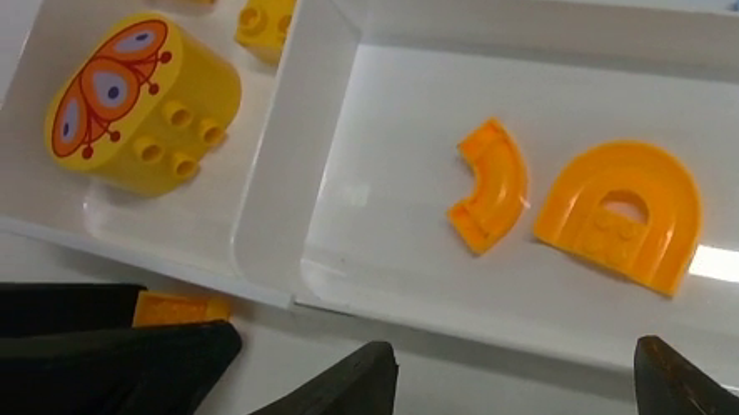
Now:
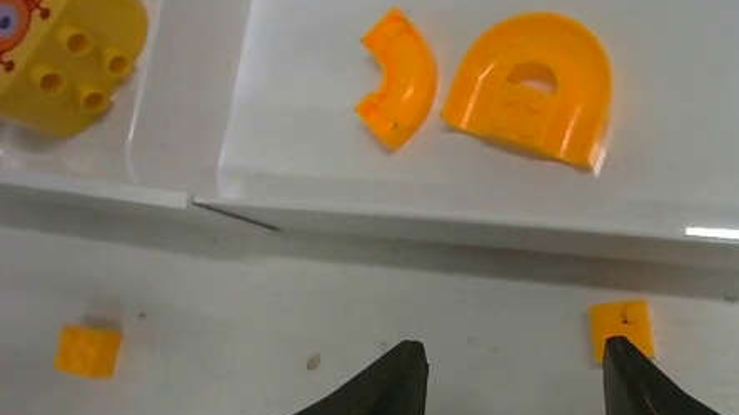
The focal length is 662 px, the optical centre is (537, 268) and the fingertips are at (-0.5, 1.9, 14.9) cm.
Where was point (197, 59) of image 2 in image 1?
[297, 148]
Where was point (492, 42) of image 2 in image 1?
[588, 165]
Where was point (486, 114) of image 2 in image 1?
[577, 235]
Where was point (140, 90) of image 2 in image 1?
[246, 185]
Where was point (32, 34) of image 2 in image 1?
[140, 107]
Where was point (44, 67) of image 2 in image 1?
[147, 139]
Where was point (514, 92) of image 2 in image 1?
[607, 218]
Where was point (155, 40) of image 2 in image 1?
[264, 136]
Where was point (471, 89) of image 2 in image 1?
[563, 208]
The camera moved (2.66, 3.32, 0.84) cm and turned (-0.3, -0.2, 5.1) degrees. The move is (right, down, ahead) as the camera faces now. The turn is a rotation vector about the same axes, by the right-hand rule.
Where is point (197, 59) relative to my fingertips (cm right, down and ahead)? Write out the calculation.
Match in image 1: (297, 148)
Lens distortion: small
With the camera's turn undone = (297, 148) rotated by (0.3, 0.2, -5.1) degrees = (290, 166)
Parallax in y = 166 - 59 = 107 px
Pixels from centre = 166 - 268 = -102 px
Depth = (focal length * move down - pixels from centre * move ahead) / parallax = (662 * 3.32 - (-102) * 0.84) / 107 = (2197.84 - (-85.68)) / 107 = 2283.52 / 107 = 21.3 cm
Right of the camera: about -11.0 cm
Down from the camera: about -6.9 cm
Offset = (right, down, depth) - fingertips = (-11.0, -6.9, 21.3) - (-0.5, 1.9, 14.9) = (-10.5, -8.8, 6.4) cm
Between the fingers? no
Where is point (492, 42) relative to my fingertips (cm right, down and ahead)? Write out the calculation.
Match in image 1: (588, 165)
Lens distortion: small
With the camera's turn undone = (588, 165) rotated by (0.3, 0.2, -5.1) degrees = (581, 157)
Parallax in y = 157 - 42 = 115 px
Pixels from centre = 157 - 268 = -111 px
Depth = (focal length * move down - pixels from centre * move ahead) / parallax = (662 * 3.32 - (-111) * 0.84) / 115 = (2197.84 - (-93.24)) / 115 = 2291.08 / 115 = 19.9 cm
Right of the camera = (x - centre x) * depth / focal length = (492 - 537) * 19.9 / 662 = -1.4 cm
Down from the camera = (y - centre y) * depth / focal length = (42 - 268) * 19.9 / 662 = -6.8 cm
Offset = (right, down, depth) - fingertips = (-1.4, -6.8, 19.9) - (-0.5, 1.9, 14.9) = (-0.9, -8.7, 5.0) cm
Between the fingers? no
